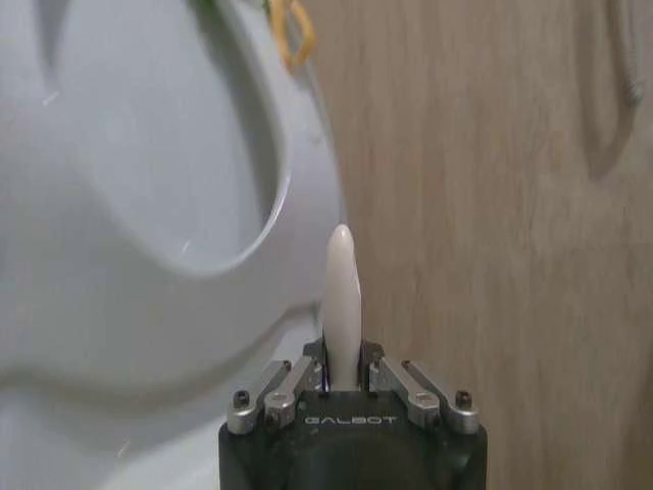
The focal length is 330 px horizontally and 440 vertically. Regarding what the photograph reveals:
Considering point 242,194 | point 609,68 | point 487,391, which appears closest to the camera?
point 242,194

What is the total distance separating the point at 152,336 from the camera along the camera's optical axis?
221 millimetres

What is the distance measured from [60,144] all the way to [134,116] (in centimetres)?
13.1

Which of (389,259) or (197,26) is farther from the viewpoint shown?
(389,259)

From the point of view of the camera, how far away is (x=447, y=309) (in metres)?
0.673

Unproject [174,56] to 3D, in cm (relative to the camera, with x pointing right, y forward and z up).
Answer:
(-16.9, 36.3, 15.8)

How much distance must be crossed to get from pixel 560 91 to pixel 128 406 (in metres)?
0.682

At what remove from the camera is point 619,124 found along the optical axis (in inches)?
20.00

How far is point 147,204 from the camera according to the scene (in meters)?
0.296

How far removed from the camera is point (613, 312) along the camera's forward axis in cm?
51.6

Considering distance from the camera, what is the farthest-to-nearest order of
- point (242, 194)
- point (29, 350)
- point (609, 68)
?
point (609, 68) → point (242, 194) → point (29, 350)

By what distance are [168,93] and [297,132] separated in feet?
0.451

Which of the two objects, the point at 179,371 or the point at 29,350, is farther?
the point at 179,371

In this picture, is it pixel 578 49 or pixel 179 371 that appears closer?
pixel 179 371

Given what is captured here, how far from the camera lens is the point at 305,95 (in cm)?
41.8

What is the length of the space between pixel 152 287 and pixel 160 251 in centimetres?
2.0

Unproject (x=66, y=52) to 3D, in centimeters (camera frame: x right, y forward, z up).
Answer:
(-21.6, 27.2, 12.1)

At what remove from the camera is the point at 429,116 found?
0.689 meters

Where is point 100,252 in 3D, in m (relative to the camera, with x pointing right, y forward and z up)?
(-0.137, 0.199, -0.002)

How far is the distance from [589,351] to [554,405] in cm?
9.0

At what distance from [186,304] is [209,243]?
0.353 ft

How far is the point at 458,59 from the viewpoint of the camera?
65.1 cm

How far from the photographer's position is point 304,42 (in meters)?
0.419
